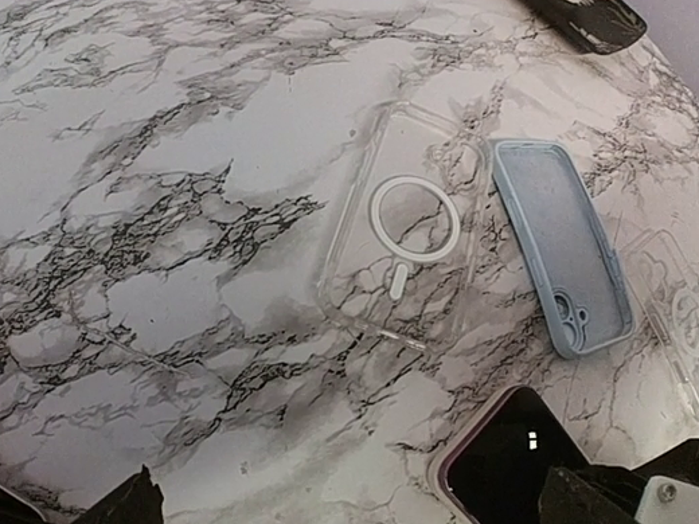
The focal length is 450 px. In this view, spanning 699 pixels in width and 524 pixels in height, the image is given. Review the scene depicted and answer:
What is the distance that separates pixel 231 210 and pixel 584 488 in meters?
0.21

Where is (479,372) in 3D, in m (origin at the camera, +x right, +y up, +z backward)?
(0.071, -0.060, -0.236)

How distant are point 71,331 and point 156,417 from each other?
60 millimetres

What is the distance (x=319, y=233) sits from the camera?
24.3 centimetres

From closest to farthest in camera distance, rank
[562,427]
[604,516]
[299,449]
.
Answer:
[604,516]
[299,449]
[562,427]

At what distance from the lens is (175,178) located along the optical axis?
234 millimetres

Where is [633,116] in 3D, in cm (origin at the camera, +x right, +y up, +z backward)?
(28.4, 14.7, -37.8)

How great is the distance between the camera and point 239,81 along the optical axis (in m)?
0.27

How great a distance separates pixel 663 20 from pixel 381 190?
0.61m

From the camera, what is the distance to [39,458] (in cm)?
16.4

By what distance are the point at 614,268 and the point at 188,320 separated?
27.4 centimetres

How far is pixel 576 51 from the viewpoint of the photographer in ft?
1.29

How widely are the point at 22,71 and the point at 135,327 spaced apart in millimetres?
202

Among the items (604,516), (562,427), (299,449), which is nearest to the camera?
(604,516)

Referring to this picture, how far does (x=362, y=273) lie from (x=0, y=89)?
0.27m

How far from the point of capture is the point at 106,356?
7.54 inches

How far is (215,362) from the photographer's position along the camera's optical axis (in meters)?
0.20

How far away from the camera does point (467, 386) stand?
23.1 cm

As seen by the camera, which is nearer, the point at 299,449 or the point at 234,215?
the point at 299,449

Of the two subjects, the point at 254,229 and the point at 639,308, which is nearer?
the point at 254,229

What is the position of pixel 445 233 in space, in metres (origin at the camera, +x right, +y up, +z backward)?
(0.057, 0.017, -0.263)

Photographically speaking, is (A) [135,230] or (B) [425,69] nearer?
(A) [135,230]

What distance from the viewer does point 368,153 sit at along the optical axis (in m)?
0.27
